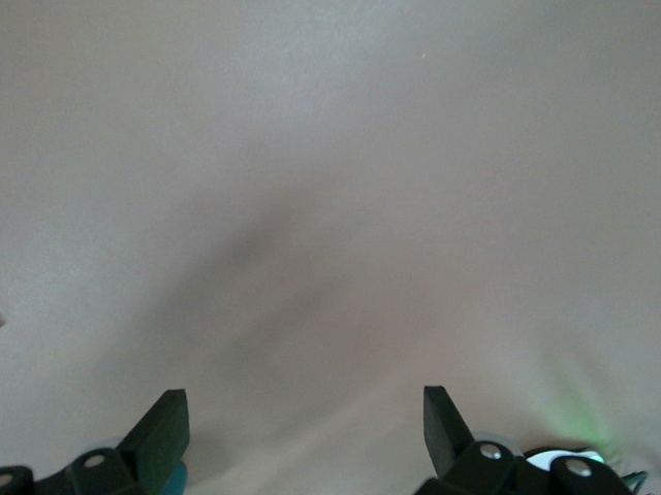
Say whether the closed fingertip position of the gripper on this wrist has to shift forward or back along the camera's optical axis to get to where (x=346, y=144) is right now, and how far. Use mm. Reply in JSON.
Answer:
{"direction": "forward", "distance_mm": 256}

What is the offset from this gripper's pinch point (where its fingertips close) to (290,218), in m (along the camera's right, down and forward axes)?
(-0.035, -0.094, 0.275)

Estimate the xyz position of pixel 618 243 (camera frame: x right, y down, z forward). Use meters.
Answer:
(0.356, -0.007, 0.494)

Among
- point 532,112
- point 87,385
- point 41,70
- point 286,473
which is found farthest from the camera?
point 286,473

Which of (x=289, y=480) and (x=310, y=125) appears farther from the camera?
(x=289, y=480)

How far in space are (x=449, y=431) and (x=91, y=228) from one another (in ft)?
1.396

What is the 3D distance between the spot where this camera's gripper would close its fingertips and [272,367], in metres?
0.350

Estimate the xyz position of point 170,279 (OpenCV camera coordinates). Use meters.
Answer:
(-0.181, 0.035, 0.446)

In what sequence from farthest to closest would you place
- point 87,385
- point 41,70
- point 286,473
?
1. point 286,473
2. point 87,385
3. point 41,70

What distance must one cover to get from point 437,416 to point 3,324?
0.510m

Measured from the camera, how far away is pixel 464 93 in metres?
0.416

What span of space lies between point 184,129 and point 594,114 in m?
0.441

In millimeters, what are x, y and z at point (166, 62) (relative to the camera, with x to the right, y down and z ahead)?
(-158, -178, 377)

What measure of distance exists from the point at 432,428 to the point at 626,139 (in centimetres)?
47.2

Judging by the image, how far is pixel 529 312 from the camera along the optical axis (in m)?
0.512

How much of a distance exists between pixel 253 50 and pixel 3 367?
1.491 feet

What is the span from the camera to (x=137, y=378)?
1.578ft

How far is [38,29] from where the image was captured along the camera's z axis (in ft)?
1.176

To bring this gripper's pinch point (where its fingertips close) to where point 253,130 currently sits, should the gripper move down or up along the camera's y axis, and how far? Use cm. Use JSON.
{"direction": "up", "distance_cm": 18.1}

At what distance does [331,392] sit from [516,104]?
406 mm

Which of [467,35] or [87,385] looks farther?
[87,385]

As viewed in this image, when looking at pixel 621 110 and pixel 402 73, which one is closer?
pixel 402 73

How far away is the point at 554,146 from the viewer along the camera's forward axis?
0.445 metres

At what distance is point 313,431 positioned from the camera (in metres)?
0.534

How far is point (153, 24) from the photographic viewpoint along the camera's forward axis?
0.366 m

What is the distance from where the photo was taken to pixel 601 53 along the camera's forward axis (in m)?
0.418

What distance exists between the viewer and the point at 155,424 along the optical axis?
12.5cm
